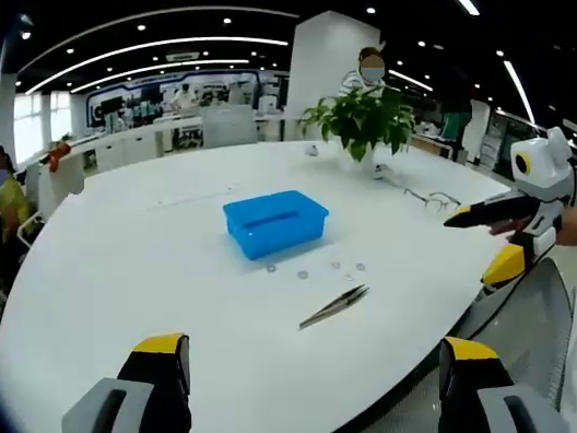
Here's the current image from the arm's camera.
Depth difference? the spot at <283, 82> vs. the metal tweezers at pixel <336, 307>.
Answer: 424.9 cm
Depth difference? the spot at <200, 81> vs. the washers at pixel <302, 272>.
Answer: 393.7 cm
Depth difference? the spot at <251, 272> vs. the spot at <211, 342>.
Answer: 11.3 cm
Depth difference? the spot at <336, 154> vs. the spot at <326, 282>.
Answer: 71.7 cm
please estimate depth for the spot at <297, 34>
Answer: 297.8 cm
